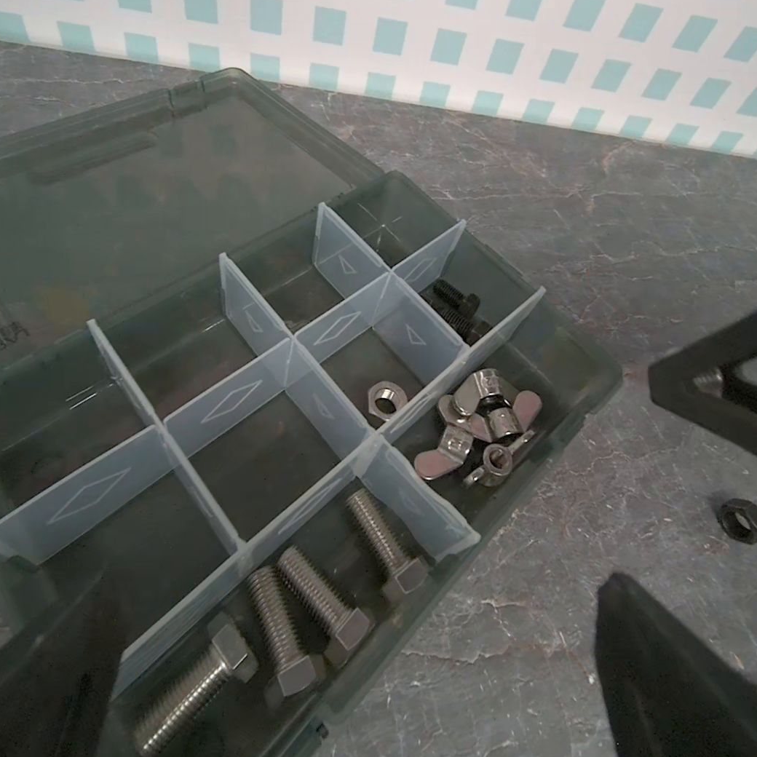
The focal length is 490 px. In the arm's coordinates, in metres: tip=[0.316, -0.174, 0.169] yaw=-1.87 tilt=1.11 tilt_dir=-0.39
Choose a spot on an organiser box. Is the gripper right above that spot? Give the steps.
Organiser box: at (70, 432)
Going straight down, the gripper lands at: (292, 662)
Gap right in the picture: about -0.123 m
Gap up in the picture: about 0.097 m
Picture right, in the arm's axes = (cos(yaw), sin(yaw)) = (cos(-1.87), sin(-1.87)) = (-0.295, -0.956)
Picture up, in the arm's axes = (-sin(yaw), cos(yaw)) = (0.956, -0.295)
Move = gap right * picture right + gap up * picture up = -0.123 * (-0.295, -0.956) + 0.097 * (0.956, -0.295) = (0.129, 0.089) m
Goal = tip + move = (0.316, -0.174) + (0.129, 0.089) = (0.445, -0.085) m
Length of the move = sqrt(0.129^2 + 0.089^2) = 0.157 m
Lined up (within 0.02 m)? 0.157 >= 0.02, so no
